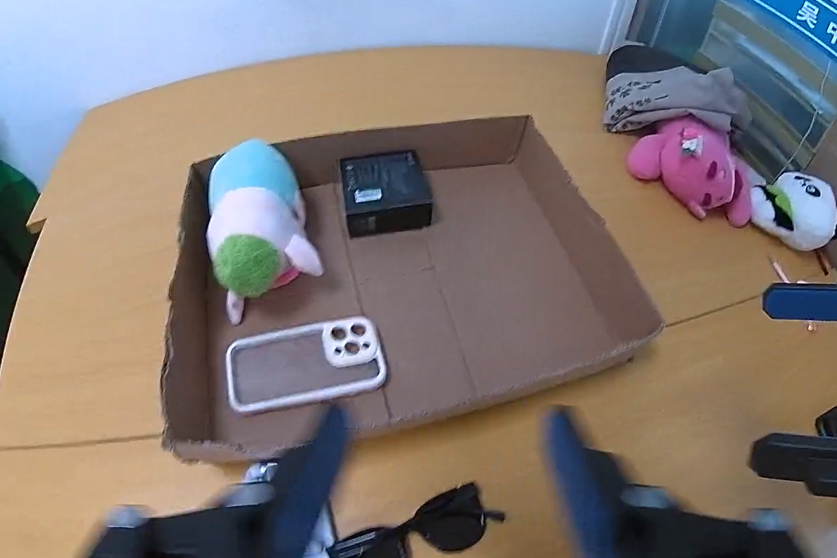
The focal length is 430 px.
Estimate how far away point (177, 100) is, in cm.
69.7
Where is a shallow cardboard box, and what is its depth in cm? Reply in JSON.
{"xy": [516, 296], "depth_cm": 47.1}
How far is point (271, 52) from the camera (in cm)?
78.7
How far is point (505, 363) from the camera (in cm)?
42.1
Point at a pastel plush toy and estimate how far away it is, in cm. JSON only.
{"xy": [259, 246], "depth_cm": 35.8}
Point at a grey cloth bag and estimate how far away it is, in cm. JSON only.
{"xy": [652, 87], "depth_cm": 65.3}
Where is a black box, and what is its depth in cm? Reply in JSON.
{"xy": [387, 195], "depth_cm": 47.4}
